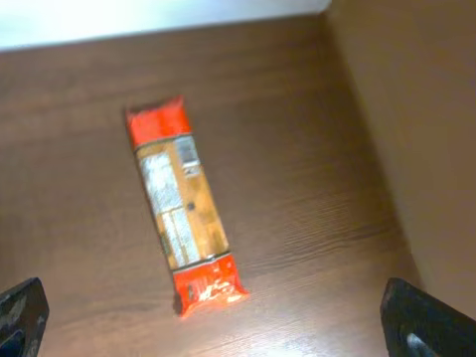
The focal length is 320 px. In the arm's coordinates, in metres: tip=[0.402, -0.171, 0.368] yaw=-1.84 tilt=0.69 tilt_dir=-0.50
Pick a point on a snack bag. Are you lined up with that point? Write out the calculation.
Snack bag: pixel (202, 263)
Where the gripper would land if lowered straight down: (167, 264)
Offset right in the image: about 0.045 m
Offset up in the image: about 0.004 m
Image right, in the arm's axes = (cos(yaw), sin(yaw)) = (cos(-1.84), sin(-1.84)) = (-0.266, -0.964)
Image up, in the arm's axes = (-sin(yaw), cos(yaw)) = (0.964, -0.266)
Move = offset right * image right + offset up * image up = 0.045 * (-0.266, -0.964) + 0.004 * (0.964, -0.266) = (-0.008, -0.044) m
Target = tip + move = (0.402, -0.171) + (-0.008, -0.044) = (0.394, -0.215) m
Length of the move = sqrt((-0.008)^2 + (-0.044)^2) = 0.045 m
Lined up (within 0.02 m)? 0.045 >= 0.02, so no
